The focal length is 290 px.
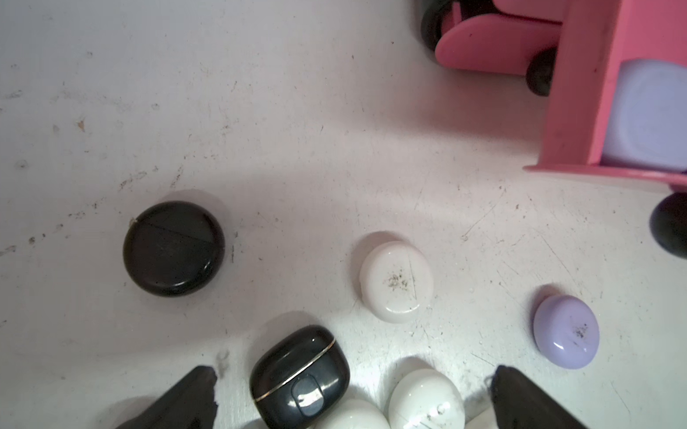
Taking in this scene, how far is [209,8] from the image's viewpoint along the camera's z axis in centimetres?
20.2

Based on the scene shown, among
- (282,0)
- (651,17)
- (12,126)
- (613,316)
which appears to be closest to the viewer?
(651,17)

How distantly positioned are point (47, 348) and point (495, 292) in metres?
0.28

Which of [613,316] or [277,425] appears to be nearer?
[277,425]

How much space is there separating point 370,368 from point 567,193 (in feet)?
0.70

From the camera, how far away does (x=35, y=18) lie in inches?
7.05

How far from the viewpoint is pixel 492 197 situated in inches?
8.97

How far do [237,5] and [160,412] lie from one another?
22.5 cm

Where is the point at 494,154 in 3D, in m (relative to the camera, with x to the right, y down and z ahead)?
(0.122, -0.045, 0.234)

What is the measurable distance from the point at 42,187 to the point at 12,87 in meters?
0.06

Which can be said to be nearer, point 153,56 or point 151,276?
point 151,276

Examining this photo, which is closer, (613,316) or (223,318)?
(223,318)

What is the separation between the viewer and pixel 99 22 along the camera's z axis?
0.19 m

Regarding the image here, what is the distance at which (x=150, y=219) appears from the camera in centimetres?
16.0

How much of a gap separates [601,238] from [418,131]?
0.607 feet

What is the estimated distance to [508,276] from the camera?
8.71 inches

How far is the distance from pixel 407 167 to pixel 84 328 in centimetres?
21.4

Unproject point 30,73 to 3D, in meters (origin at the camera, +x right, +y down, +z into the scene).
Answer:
(-0.179, -0.075, 0.174)

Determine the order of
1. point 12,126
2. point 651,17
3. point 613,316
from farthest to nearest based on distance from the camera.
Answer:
point 613,316, point 12,126, point 651,17

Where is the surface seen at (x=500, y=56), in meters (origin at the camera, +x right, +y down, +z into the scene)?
(0.111, -0.105, 0.205)

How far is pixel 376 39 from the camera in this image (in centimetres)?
22.6

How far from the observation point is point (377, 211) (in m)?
0.21

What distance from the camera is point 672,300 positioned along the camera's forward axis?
9.97 inches
